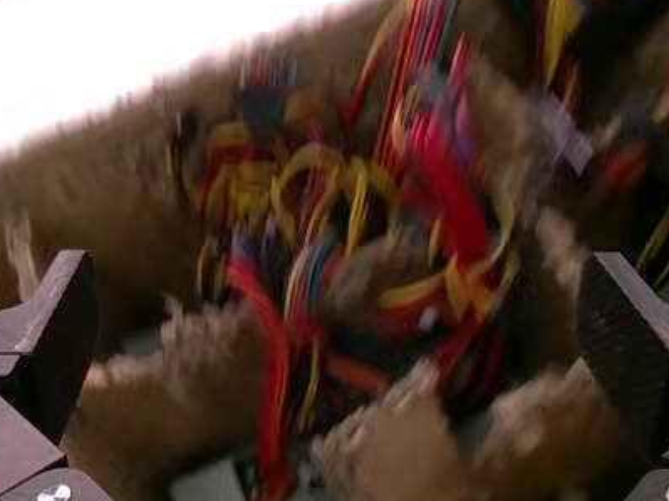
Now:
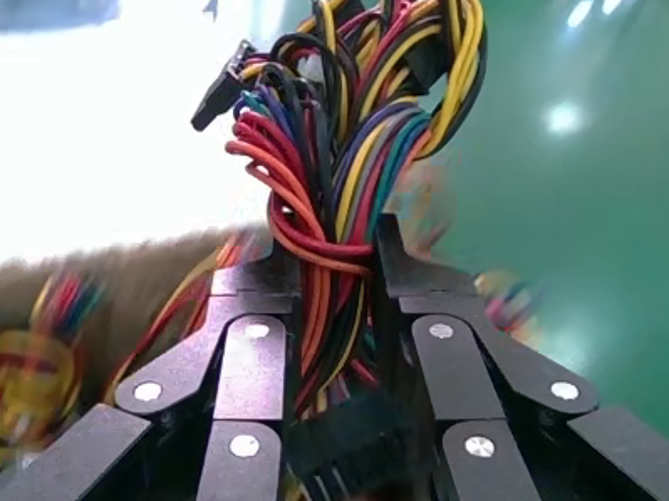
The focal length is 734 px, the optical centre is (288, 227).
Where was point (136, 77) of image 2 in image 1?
out of view
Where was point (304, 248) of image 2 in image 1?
moved
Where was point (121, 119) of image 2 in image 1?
out of view
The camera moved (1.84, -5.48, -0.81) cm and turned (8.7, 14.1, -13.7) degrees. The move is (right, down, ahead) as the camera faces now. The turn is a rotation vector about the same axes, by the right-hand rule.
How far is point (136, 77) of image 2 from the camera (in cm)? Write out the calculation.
Same point in image 1: out of view, so can't triangulate
Estimated depth ~ 92.6 cm
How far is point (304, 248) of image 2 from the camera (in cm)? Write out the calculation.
Same point in image 1: it moved, so can't triangulate
Estimated depth ~ 14.1 cm
